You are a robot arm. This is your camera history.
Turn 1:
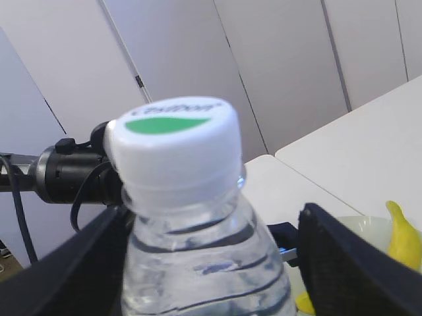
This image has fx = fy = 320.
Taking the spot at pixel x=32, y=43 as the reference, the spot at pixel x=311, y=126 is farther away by 0.439 meters.
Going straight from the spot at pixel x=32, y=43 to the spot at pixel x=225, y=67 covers 0.709 meters.
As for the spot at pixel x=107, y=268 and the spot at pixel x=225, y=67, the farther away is the spot at pixel x=225, y=67.
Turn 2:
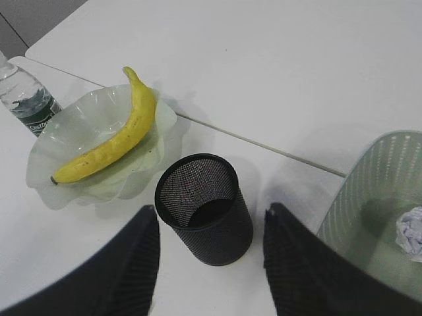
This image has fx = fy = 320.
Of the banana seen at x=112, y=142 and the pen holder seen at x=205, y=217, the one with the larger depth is the banana.
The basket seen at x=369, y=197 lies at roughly 0.353 meters from the camera.
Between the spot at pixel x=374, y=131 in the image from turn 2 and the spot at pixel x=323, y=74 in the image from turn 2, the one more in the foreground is the spot at pixel x=374, y=131 in the image from turn 2.
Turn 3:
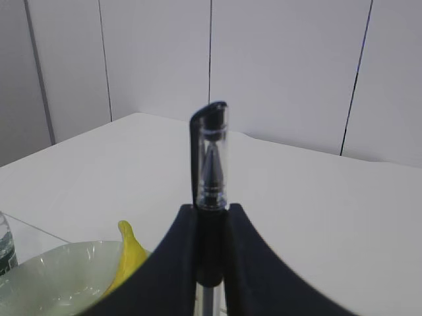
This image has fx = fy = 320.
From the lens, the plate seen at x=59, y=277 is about 0.426 meters away.
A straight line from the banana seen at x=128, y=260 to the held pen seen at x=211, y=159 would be 0.352 meters long.
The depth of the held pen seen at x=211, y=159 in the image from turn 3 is 0.105 meters.
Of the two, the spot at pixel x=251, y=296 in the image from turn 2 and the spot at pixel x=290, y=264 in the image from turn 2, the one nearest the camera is the spot at pixel x=290, y=264 in the image from turn 2.
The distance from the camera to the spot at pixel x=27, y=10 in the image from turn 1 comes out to 1.053 meters.
